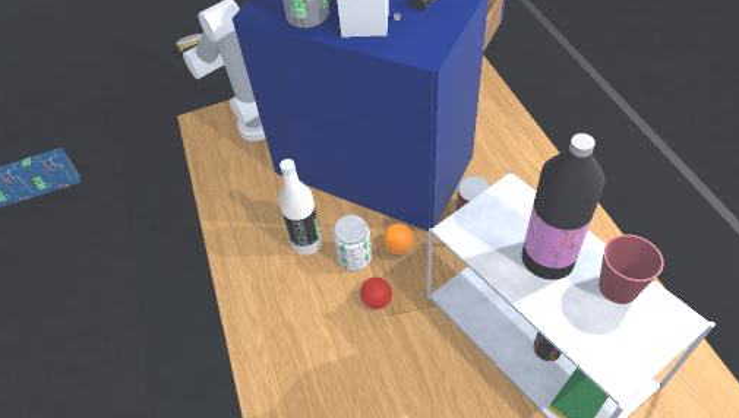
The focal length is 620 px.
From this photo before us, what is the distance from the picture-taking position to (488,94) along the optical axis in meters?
1.781

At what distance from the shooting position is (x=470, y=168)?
163.1 centimetres

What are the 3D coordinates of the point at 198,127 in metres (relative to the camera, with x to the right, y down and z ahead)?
(-0.505, -0.239, 1.777)

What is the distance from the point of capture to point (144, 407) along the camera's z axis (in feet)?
7.011

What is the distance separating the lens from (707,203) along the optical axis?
4.317 feet

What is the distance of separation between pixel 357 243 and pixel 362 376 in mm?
277

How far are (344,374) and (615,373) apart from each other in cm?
53.1

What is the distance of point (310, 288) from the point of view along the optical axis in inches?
57.23

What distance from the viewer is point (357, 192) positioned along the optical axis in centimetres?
153.4

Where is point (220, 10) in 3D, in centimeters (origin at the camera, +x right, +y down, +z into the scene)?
(-35.7, -47.7, 143.3)

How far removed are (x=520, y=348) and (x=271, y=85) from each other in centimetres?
76.1

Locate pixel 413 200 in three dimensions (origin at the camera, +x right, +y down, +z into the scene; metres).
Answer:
(0.098, -0.020, 1.451)

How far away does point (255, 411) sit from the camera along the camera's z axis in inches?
51.03

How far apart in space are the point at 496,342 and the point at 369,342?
0.262 m

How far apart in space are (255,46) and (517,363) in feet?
2.759

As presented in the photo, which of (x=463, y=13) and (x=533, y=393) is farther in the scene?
(x=533, y=393)

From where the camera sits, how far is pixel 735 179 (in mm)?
2563

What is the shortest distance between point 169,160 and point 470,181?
1.769 meters

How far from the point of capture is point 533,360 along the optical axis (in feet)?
4.350
